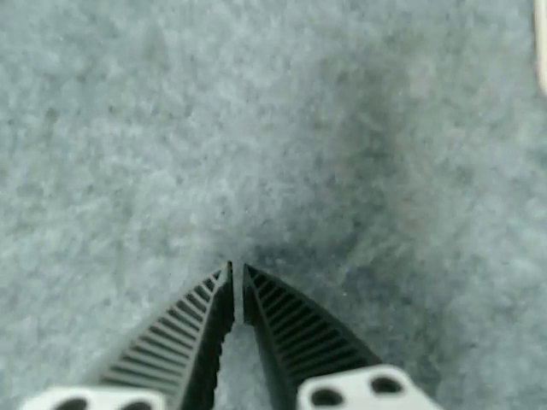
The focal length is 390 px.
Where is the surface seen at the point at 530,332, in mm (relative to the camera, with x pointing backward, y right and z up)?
(-160, 110, -55)

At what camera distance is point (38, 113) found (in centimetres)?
17.4

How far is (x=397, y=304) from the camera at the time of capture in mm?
161

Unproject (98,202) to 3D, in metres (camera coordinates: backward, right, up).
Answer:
(-0.168, -0.071, -0.001)

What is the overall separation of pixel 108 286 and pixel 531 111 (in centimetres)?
19.7

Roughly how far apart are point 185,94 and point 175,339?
114mm

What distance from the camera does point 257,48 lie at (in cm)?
17.4

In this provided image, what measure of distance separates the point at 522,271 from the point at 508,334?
1.05 inches

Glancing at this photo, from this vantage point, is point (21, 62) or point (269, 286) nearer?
point (269, 286)

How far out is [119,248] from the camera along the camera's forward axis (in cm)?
16.5

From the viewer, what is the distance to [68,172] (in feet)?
0.558

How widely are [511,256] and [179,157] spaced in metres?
0.147

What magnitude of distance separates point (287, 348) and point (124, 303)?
0.316 ft

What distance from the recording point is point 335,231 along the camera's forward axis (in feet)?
0.537

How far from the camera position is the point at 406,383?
7.2 centimetres

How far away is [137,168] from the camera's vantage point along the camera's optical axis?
0.554 feet

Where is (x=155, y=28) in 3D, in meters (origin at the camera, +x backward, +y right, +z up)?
(-0.175, -0.049, 0.077)

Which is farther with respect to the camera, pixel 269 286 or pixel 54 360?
pixel 54 360

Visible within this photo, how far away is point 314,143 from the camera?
0.168 m

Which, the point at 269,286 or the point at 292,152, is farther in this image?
the point at 292,152
